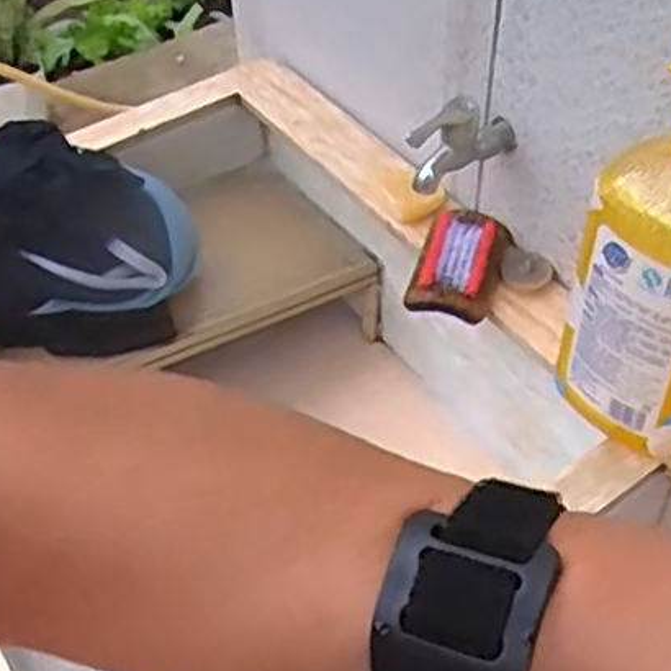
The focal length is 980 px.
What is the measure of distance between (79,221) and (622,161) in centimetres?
42.3

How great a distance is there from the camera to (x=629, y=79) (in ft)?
2.091

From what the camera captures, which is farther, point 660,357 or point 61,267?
point 61,267

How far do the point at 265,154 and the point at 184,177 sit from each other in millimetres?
96

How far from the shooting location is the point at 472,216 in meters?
0.810

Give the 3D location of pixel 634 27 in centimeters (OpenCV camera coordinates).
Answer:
(18.9, -19.5, 61.1)

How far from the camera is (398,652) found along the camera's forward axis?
219 mm

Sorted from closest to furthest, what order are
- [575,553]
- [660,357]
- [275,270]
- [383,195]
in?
[575,553], [660,357], [383,195], [275,270]

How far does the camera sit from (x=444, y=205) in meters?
0.832

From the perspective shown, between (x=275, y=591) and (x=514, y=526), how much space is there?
5.6 cm

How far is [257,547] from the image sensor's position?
22.6 centimetres

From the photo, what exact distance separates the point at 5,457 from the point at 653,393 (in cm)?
48.0

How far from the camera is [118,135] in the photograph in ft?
3.057

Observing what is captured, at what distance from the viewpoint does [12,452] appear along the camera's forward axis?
23.6 cm

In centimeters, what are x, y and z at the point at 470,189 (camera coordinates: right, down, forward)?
(11.6, -12.6, 83.7)

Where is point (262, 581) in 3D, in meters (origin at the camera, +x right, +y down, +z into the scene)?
(-0.016, 0.055, 0.224)

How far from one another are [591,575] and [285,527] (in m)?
0.070

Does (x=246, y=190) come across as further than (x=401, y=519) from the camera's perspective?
Yes

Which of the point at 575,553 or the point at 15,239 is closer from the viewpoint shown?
the point at 575,553

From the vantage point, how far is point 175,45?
260.1 cm

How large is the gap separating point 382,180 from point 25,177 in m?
0.292

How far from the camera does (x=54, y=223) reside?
0.777 m

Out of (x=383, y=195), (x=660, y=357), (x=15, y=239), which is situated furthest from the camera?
(x=383, y=195)
